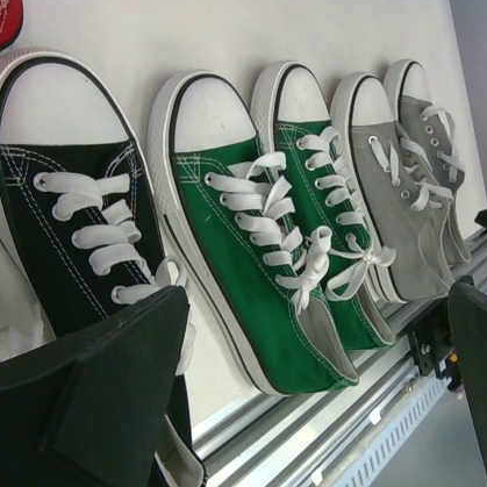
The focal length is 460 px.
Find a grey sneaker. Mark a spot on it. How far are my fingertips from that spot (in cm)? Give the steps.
Where the fingertips would meet: pixel (315, 296), depth ≈ 14.9 cm
Grey sneaker: pixel (406, 210), depth ≈ 46.7 cm
Ahead = object depth - fingertip depth = 46.7 - 14.9 = 31.8 cm
Right of the fingertips ≈ 9.5 cm
Down from the fingertips ≈ -4.7 cm
Distance = sqrt(ahead^2 + right^2 + down^2) = sqrt(31.8^2 + 9.5^2 + (-4.7)^2) = 33.5 cm
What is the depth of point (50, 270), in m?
0.225
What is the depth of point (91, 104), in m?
0.248
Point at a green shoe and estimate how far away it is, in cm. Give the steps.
Pixel: (289, 109)
Edges: (274, 64), (387, 345)
Size in the image = sqrt((387 - 274)^2 + (345 - 64)^2) = 303 px
True size ≈ 25.5 cm
Distance from the camera = focal length * true size / size in the image = 460 * 25.5 / 303 = 38.7 cm
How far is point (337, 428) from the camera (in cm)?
44.0
